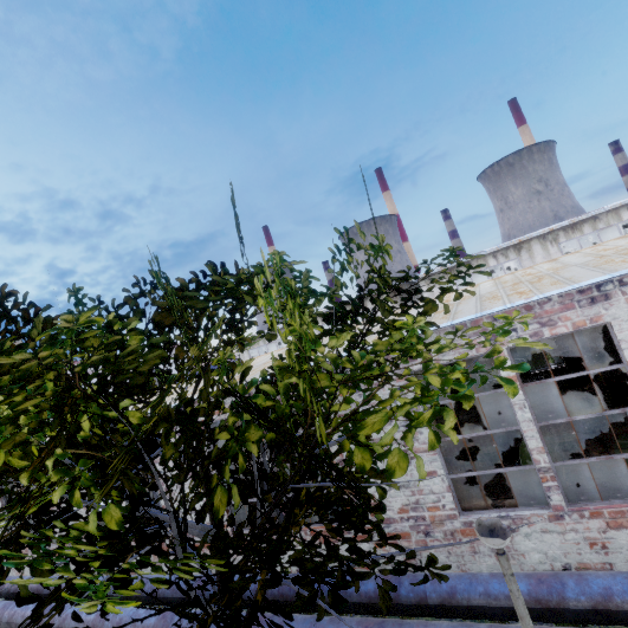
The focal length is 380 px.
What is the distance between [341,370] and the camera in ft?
14.8

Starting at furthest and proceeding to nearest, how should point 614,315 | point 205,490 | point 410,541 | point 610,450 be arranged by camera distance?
point 610,450, point 410,541, point 614,315, point 205,490

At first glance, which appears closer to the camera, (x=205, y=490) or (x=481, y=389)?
(x=205, y=490)

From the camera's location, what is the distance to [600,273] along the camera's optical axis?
7265 millimetres

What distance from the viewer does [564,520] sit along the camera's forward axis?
24.3 feet

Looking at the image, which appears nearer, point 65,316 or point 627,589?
point 65,316

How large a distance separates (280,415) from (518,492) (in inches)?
390

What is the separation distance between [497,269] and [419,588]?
41.3 m

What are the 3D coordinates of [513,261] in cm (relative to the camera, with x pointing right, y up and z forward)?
(2147, 570, 4146)

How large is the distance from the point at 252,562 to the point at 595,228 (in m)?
29.8

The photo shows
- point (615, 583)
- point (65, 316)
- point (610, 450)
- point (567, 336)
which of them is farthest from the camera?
point (567, 336)

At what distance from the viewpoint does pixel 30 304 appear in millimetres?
4306

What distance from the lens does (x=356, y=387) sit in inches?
126

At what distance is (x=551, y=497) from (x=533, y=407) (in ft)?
34.4

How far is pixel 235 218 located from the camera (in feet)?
15.2

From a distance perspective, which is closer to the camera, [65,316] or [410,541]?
[65,316]

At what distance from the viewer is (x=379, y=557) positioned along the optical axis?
13.8 feet

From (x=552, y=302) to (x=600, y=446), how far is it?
284 inches

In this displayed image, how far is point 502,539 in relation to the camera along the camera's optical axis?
11.6ft

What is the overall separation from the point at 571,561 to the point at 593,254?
7.03 metres

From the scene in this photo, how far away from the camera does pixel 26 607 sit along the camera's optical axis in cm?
990

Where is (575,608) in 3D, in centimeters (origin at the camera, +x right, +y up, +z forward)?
(350, -395, 538)

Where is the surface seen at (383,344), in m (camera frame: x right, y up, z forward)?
(0.55, -0.24, 3.04)
